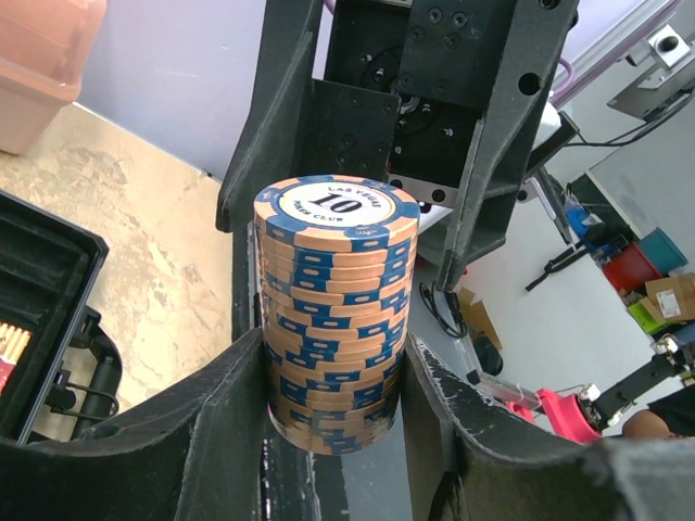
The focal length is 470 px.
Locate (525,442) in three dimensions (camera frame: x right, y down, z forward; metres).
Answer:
(0.025, 0.026, 0.066)

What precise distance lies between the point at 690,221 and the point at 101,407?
283.8cm

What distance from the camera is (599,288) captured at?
93.77 inches

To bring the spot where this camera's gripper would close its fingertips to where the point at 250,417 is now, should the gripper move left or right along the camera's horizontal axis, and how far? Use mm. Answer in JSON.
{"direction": "left", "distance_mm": 20}

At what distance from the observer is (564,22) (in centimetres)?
15.6

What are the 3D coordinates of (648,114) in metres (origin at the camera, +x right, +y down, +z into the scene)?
(0.466, -0.226, 0.705)

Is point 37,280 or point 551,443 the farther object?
point 37,280

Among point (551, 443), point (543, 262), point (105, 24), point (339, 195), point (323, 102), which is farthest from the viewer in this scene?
point (543, 262)

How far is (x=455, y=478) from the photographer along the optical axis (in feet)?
0.21

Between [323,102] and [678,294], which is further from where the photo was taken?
[678,294]

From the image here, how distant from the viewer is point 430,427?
85mm

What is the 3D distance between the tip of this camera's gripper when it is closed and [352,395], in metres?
0.03

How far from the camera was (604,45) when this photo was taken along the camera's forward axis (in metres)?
0.75

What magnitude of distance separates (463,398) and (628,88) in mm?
912

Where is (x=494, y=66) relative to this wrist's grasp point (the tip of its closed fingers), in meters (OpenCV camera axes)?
(0.060, -0.099, 0.029)

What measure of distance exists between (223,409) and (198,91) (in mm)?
709

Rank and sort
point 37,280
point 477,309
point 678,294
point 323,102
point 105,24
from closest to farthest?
point 323,102
point 37,280
point 105,24
point 678,294
point 477,309

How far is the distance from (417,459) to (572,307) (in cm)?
262.5

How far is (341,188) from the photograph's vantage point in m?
0.12

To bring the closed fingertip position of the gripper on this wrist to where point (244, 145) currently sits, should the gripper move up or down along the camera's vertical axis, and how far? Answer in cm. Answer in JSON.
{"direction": "up", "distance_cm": 6.1}

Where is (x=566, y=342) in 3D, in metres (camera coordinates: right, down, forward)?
(1.147, 0.429, 2.410)

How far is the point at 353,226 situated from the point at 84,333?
0.40 meters

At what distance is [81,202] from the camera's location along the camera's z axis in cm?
55.4

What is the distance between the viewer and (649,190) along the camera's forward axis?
2.56m

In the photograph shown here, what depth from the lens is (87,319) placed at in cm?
42.4

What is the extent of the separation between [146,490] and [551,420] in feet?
3.60

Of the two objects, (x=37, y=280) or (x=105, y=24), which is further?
(x=105, y=24)
